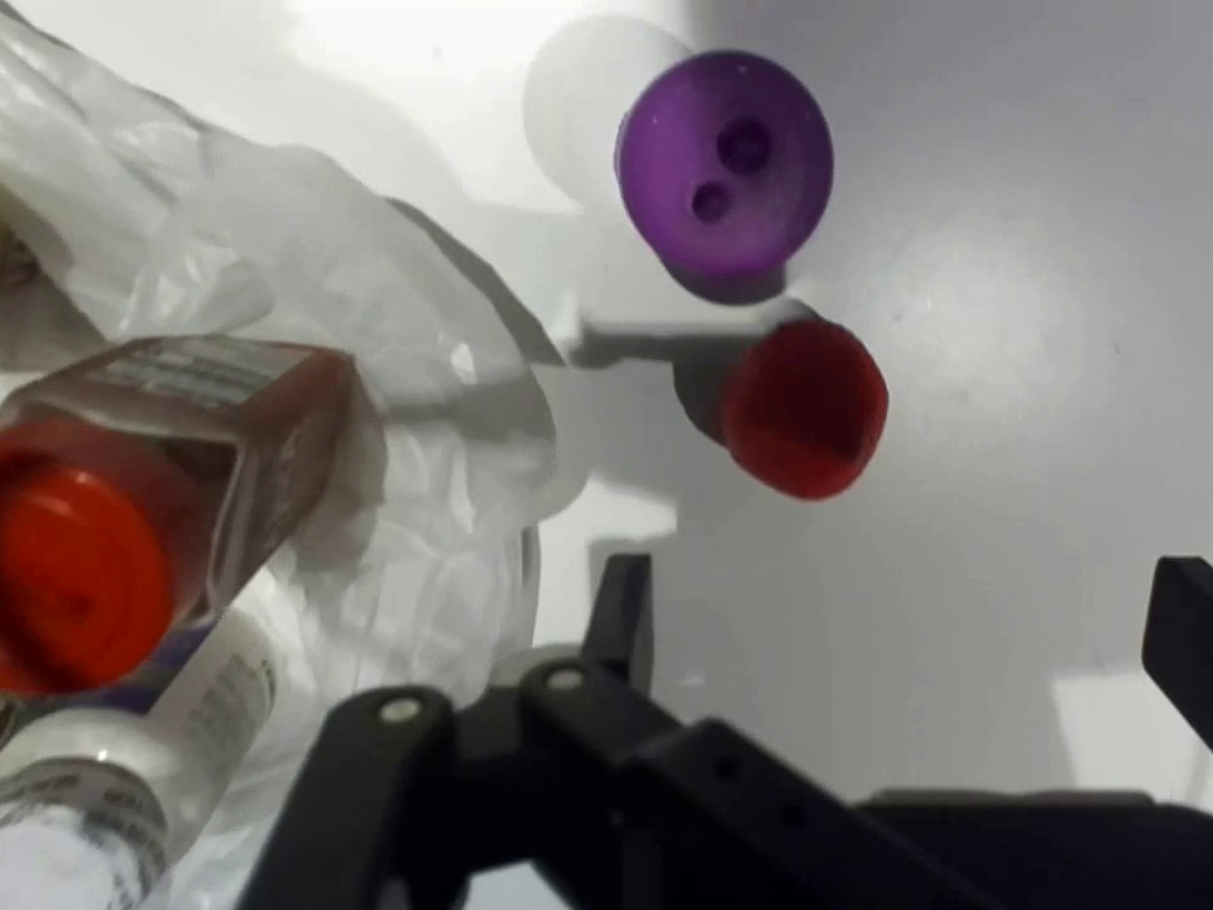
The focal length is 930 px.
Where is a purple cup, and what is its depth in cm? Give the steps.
Position in the image: (722, 166)
Edge pixels: (647, 87), (803, 243)
Span in pixels = √((803 - 647)² + (243 - 87)²) = 221 px
Real span ≈ 4.4 cm
Distance from the camera = focal length · real span / span in pixels = 930 · 4.4 / 221 = 18.5 cm
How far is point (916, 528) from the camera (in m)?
0.287
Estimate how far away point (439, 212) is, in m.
0.240
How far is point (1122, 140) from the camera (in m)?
0.255
